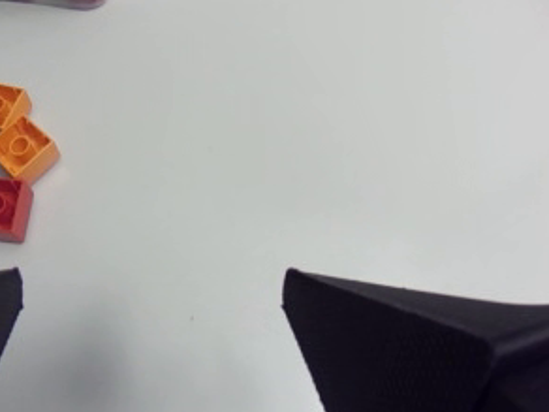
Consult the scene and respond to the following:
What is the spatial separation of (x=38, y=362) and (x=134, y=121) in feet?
0.518

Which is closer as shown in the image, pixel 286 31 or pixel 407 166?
pixel 407 166

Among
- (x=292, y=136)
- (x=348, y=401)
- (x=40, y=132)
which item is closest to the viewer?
(x=348, y=401)

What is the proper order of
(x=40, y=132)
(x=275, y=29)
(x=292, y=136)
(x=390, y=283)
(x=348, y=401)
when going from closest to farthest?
(x=348, y=401), (x=40, y=132), (x=390, y=283), (x=292, y=136), (x=275, y=29)

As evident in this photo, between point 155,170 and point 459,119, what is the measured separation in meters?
0.234

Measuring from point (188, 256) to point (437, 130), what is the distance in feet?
0.661

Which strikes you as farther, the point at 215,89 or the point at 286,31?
the point at 286,31

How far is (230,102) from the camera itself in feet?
0.901

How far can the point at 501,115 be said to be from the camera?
326mm

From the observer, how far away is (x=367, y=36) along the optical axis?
1.072 ft

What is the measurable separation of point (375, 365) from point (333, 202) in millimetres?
192

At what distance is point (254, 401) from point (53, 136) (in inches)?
7.86

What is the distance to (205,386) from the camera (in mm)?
207

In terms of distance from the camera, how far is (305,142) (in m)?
0.275

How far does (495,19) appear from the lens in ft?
1.262

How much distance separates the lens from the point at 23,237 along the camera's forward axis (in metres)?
0.209

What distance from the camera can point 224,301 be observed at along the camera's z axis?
0.742 feet

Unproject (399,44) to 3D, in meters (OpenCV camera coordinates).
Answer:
(0.111, -0.129, 0.331)

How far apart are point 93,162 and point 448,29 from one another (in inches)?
13.03

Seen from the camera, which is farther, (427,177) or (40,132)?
(427,177)

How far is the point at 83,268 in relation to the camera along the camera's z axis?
21.6cm

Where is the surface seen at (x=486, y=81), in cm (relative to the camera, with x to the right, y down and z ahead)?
(19.5, -10.2, 33.8)

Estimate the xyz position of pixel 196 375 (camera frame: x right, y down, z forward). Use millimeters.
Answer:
(-36, 89, 209)
